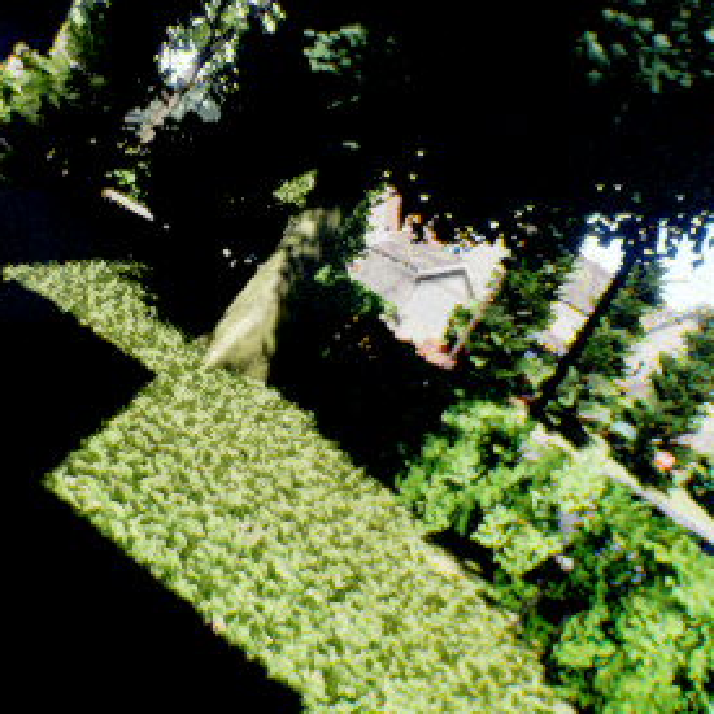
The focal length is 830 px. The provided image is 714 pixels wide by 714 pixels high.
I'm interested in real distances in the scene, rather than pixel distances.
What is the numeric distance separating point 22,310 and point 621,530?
6.35 m

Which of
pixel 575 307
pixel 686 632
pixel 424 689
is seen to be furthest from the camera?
pixel 575 307

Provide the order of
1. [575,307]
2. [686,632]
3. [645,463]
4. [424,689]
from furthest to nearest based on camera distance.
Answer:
1. [575,307]
2. [645,463]
3. [686,632]
4. [424,689]

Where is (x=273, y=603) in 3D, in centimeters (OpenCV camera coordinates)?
(-66, 175, 625)

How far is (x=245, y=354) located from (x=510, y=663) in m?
6.44

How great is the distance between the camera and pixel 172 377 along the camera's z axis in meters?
10.4

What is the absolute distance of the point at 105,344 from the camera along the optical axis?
976cm

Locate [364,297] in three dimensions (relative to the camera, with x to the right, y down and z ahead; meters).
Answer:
(0.13, -4.21, 56.93)

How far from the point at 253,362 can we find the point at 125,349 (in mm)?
3219

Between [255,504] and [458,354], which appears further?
[458,354]

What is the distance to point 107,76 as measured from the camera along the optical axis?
18095mm

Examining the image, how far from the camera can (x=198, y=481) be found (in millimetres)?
7451

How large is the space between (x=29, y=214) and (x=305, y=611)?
11988 mm

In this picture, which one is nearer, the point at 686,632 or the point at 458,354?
the point at 686,632

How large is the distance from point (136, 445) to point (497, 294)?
3890cm

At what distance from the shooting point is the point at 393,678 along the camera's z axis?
6.33m

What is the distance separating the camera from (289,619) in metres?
6.04

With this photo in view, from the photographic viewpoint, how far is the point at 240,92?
19.6 metres

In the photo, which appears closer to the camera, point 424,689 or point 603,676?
point 424,689

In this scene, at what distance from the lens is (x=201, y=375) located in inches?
458

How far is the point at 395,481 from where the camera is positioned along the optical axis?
11.6 m

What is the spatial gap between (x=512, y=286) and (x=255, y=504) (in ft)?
124

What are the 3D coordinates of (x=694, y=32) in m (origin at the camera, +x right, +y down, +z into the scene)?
(3.13, -3.14, 8.39)
